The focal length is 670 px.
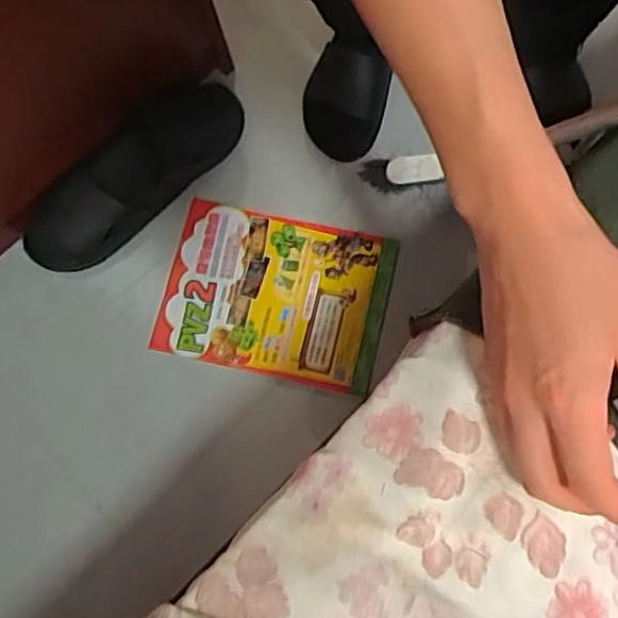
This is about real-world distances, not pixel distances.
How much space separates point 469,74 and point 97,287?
836mm

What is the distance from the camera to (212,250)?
2.875ft

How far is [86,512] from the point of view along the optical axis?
32.62 inches

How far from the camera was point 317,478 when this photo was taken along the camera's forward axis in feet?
1.29

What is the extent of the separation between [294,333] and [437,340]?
0.45 m

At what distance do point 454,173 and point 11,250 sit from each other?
2.427ft

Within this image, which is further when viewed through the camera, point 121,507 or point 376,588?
point 121,507

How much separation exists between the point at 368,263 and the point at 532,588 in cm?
55.0

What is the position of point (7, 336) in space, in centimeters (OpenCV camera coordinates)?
(-42.3, 3.8, 96.0)

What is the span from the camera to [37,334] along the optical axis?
3.264ft

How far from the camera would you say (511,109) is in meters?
0.30

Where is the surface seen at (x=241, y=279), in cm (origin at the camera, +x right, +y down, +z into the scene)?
(-8.6, -3.9, 86.2)

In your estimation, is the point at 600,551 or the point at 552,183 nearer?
the point at 552,183

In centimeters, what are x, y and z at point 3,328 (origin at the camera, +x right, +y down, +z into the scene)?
(-42.6, 2.6, 95.3)

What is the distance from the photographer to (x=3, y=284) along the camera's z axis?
0.93 metres

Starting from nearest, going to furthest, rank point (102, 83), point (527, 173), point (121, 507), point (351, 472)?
point (527, 173) < point (351, 472) < point (121, 507) < point (102, 83)

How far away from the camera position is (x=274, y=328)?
844 millimetres

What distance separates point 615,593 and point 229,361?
0.57m

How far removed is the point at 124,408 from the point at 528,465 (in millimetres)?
638

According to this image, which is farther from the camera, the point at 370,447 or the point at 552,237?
the point at 370,447

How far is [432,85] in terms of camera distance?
305mm

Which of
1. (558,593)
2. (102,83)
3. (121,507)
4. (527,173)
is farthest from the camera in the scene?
(102,83)

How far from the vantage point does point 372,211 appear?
2.852 feet
